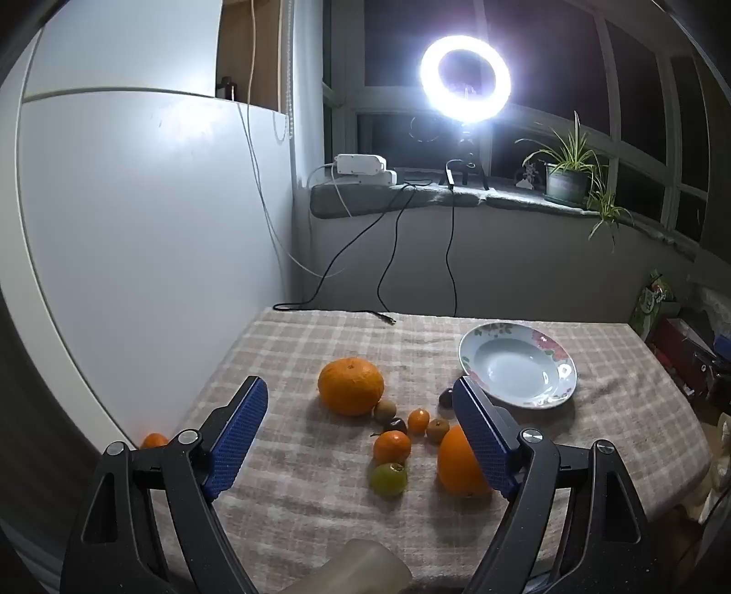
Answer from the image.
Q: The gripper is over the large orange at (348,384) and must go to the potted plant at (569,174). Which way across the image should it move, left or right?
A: right
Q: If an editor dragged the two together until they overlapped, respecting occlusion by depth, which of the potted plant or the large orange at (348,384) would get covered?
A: the potted plant
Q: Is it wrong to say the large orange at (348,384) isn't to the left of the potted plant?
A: yes
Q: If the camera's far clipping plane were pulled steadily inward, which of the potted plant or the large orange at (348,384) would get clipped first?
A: the potted plant
